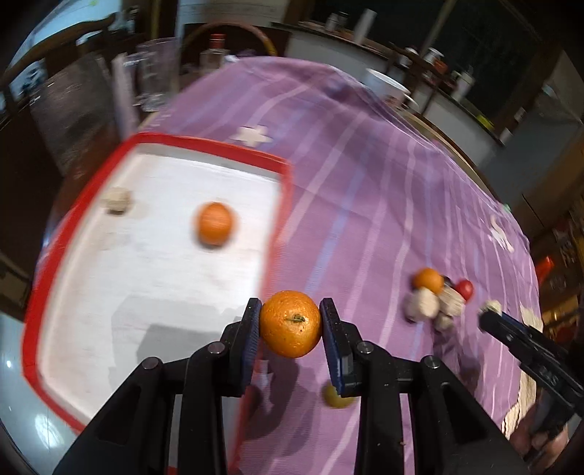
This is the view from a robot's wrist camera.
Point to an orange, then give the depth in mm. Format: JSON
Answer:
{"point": [291, 323], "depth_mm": 100}
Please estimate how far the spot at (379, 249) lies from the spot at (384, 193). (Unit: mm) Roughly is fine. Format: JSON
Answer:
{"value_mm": 95}
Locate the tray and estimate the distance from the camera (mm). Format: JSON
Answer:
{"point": [284, 189], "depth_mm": 216}
